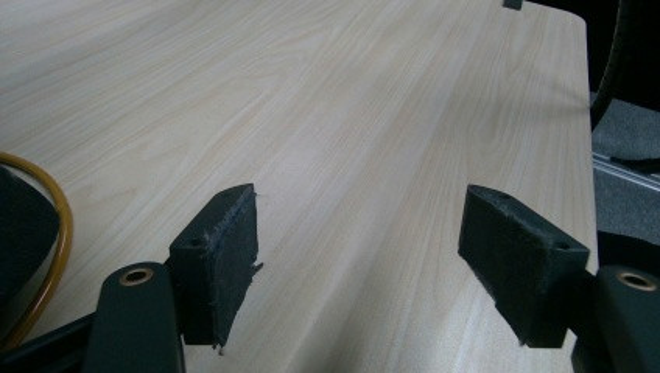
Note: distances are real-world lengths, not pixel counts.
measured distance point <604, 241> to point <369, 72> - 29.6 cm
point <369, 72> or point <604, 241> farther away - point <604, 241>
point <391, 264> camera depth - 16.5 cm
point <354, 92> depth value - 25.7 cm
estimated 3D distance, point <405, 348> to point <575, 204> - 14.5 cm
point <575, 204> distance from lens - 20.3 cm
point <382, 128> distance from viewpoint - 23.2 cm
